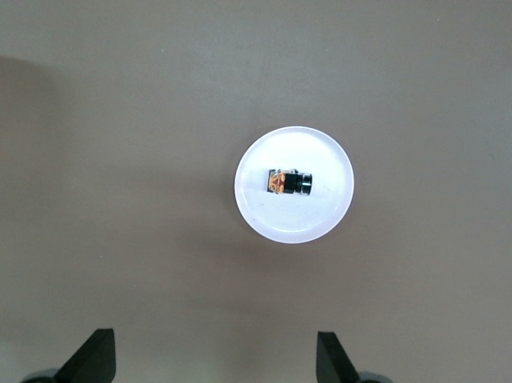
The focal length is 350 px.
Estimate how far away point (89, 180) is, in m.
0.562
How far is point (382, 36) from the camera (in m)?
0.498
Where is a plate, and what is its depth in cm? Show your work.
Pixel: (286, 218)
Opposite edges: (234, 184), (353, 184)
Span in pixels = 353 − 234 = 119 px
Real span ≈ 18.7 cm
Distance from the camera = focal length × real span / span in pixels = 350 × 18.7 / 119 = 55.0 cm
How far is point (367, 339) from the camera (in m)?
0.621
